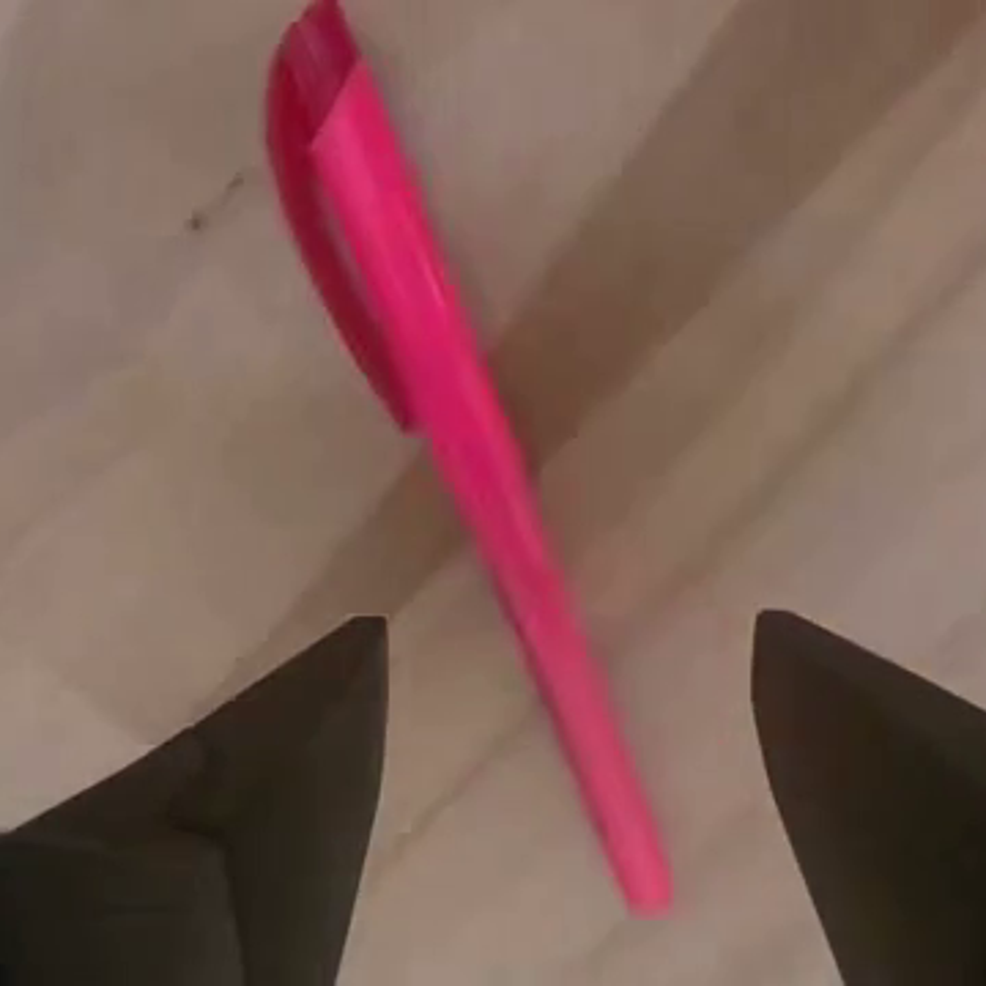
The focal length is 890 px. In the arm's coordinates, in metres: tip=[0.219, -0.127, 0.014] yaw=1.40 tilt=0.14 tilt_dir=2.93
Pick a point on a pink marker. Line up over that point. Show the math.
Pink marker: at (349, 193)
Spot straight below the gripper: (560, 589)
Error right in the image: about -0.030 m
Error up in the image: about 0.055 m
Image right, in the arm's axes = (cos(yaw), sin(yaw)) = (cos(1.40), sin(1.40)) = (0.170, 0.985)
Image up, in the arm's axes = (-sin(yaw), cos(yaw)) = (-0.985, 0.170)
Move = error right * image right + error up * image up = -0.030 * (0.170, 0.985) + 0.055 * (-0.985, 0.170) = (-0.059, -0.020) m
New position = tip + move = (0.219, -0.127) + (-0.059, -0.020) = (0.160, -0.147) m
Length of the move = sqrt((-0.059)^2 + (-0.020)^2) = 0.062 m
Lined up already (within 0.02 m)? 0.062 >= 0.02, so no
